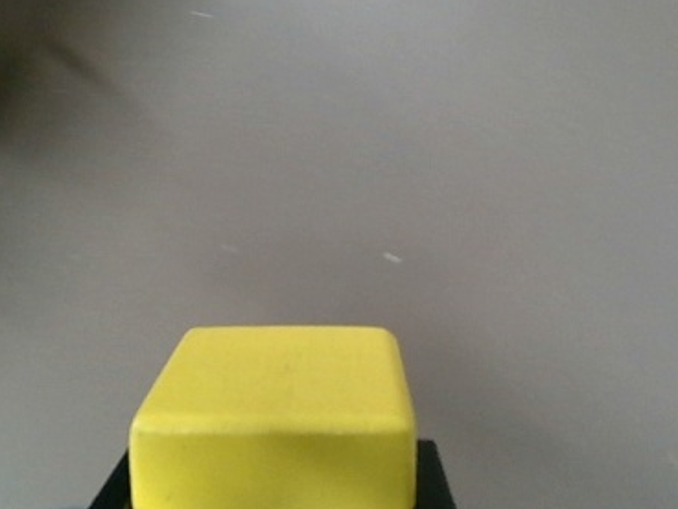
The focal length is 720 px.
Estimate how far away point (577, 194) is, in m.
0.42
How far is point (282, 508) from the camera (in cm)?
12.2
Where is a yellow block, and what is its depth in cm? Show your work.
Position in the image: (277, 437)
Edge pixels: (133, 492), (413, 492)
Apparent size = 413 - 133 = 280 px
Real size: about 4.9 cm
Depth = focal length * real size / apparent size = 720 * 4.9 / 280 = 12.6 cm
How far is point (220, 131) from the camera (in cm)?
43.8
